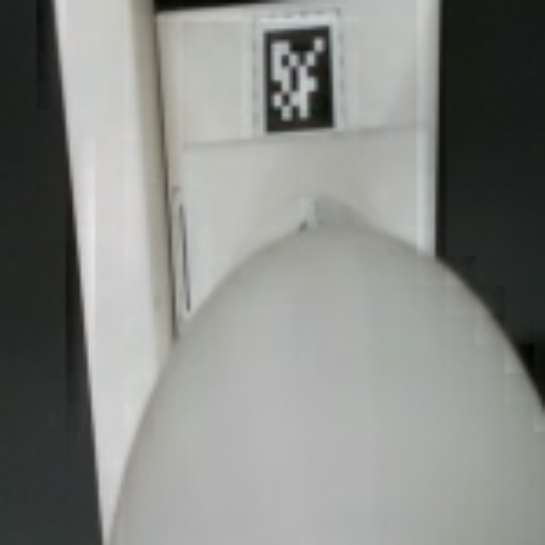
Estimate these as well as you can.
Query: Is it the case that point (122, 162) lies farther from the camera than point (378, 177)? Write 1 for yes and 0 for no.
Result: 1
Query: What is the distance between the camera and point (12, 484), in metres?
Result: The depth is 0.210 meters.
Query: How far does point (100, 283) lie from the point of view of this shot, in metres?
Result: 0.167 meters.
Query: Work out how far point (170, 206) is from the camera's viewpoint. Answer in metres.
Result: Somewhere near 0.181 meters.
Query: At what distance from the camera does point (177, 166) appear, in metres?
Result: I'd say 0.178 meters.
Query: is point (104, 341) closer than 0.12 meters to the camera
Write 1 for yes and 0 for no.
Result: 0
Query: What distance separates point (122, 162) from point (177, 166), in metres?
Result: About 0.021 meters, straight-line.
